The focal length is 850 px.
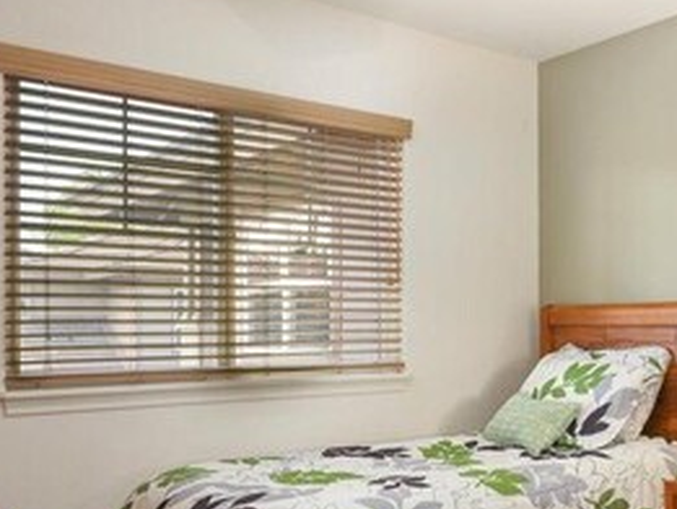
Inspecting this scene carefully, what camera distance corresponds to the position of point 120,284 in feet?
10.5

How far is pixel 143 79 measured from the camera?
3.26m

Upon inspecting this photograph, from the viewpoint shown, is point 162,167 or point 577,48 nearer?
point 162,167

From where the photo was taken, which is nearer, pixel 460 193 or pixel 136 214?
pixel 136 214

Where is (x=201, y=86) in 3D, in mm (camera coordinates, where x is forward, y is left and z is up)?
(3358, 476, 607)

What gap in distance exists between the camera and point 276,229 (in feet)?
11.5

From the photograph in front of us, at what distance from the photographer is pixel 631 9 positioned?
3.46 metres

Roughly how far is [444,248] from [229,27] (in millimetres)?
1283

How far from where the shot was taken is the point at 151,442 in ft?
10.5

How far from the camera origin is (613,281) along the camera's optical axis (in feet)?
12.3

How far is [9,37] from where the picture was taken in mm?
3095

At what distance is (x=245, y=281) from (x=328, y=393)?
0.57 m

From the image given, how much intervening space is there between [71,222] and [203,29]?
0.87 metres

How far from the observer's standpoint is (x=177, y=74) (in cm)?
334

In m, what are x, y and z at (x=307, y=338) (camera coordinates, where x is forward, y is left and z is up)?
(3.55, 0.11, -0.35)

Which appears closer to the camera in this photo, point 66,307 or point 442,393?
point 66,307

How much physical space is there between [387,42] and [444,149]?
526mm

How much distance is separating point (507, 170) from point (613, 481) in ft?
5.81

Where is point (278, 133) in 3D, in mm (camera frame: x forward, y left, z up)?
(3556, 214, 473)

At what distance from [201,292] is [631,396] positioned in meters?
1.69

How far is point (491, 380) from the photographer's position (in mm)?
3986
